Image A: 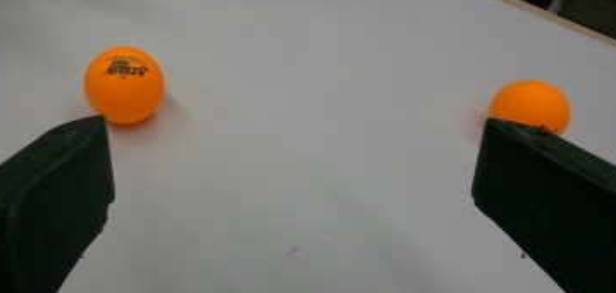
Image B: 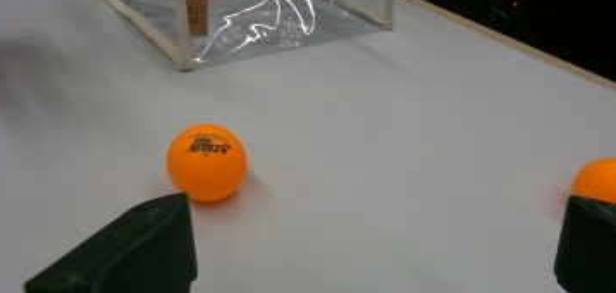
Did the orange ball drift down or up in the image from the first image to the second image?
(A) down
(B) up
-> A
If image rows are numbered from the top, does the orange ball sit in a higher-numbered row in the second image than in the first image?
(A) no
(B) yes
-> B
